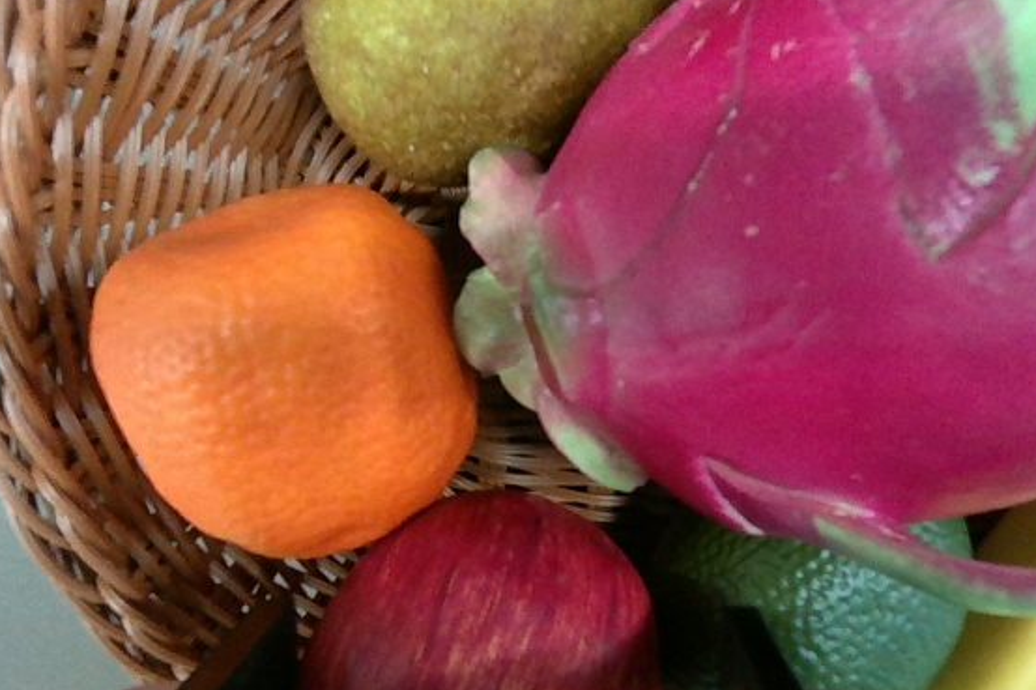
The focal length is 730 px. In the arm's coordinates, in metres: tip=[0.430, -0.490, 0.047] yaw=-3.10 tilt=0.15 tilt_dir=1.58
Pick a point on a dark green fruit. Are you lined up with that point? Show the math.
Dark green fruit: at (829, 619)
Where the gripper would land: (510, 648)
Gap right in the picture ≈ 0.066 m
Gap up in the picture ≈ 0.016 m
Picture right, in the arm's axes = (cos(yaw), sin(yaw)) = (cos(-3.10), sin(-3.10)) = (-0.999, -0.042)
Picture up, in the arm's axes = (-sin(yaw), cos(yaw)) = (0.042, -0.999)
Move = gap right × picture right + gap up × picture up = 0.066 × (-0.999, -0.042) + 0.016 × (0.042, -0.999) = (-0.065, -0.019) m
New position = tip + move = (0.430, -0.490) + (-0.065, -0.019) = (0.365, -0.509) m
Distance to move = √((-0.065)² + (-0.019)²) = 0.068 m
Lined up (within 0.02 m)? 0.068 ≥ 0.02, so no
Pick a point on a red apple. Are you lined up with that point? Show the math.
Red apple: at (485, 657)
Where the gripper would land: (510, 648)
Gap right in the picture ≈ -0.001 m
Gap up in the picture ≈ 0.024 m
Picture right, in the arm's axes = (cos(yaw), sin(yaw)) = (cos(-3.10), sin(-3.10)) = (-0.999, -0.042)
Picture up, in the arm's axes = (-sin(yaw), cos(yaw)) = (0.042, -0.999)
Move = gap right × picture right + gap up × picture up = -0.001 × (-0.999, -0.042) + 0.024 × (0.042, -0.999) = (0.002, -0.024) m
New position = tip + move = (0.430, -0.490) + (0.002, -0.024) = (0.432, -0.514) m
Distance to move = √(0.002² + (-0.024)²) = 0.024 m
Lined up (within 0.02 m)? 0.024 ≥ 0.02, so no
